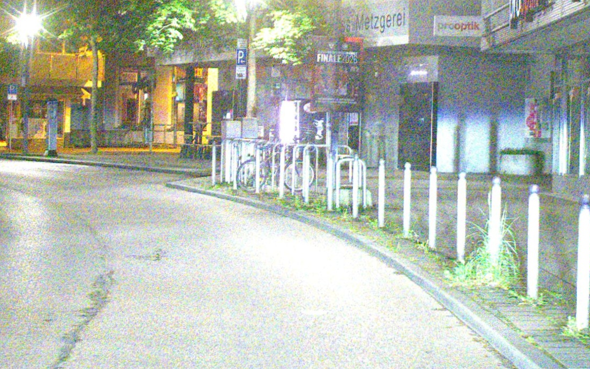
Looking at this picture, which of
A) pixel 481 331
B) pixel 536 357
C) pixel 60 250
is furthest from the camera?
pixel 60 250

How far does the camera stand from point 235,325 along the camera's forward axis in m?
13.8

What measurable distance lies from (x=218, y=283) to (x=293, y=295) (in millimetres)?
1376

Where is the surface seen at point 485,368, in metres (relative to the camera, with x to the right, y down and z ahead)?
(1.18, 1.13, 11.41)

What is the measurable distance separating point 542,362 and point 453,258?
8.09 m

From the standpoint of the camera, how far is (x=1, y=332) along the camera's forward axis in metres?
13.3

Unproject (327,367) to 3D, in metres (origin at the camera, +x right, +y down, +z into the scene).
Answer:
(0.20, 1.14, 11.49)

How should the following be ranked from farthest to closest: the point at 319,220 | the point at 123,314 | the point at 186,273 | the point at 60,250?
the point at 319,220, the point at 60,250, the point at 186,273, the point at 123,314

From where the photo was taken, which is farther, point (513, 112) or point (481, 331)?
point (513, 112)

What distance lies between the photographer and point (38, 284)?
1741 centimetres

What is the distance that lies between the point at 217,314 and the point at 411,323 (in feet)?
5.43

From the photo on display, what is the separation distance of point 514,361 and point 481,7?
36.0 metres

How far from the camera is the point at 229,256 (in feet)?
68.3

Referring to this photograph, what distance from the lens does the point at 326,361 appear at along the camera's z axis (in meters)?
11.7

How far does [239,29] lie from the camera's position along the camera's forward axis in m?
49.5

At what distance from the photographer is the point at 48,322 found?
46.1 ft

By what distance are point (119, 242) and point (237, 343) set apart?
399 inches

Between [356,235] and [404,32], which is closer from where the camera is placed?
[356,235]

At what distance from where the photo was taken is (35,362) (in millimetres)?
11618

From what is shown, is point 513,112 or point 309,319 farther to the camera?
point 513,112

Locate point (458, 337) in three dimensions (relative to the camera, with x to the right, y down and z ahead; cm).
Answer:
(115, 107, 1294)

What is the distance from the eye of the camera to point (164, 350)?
12229 millimetres

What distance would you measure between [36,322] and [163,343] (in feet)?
5.90
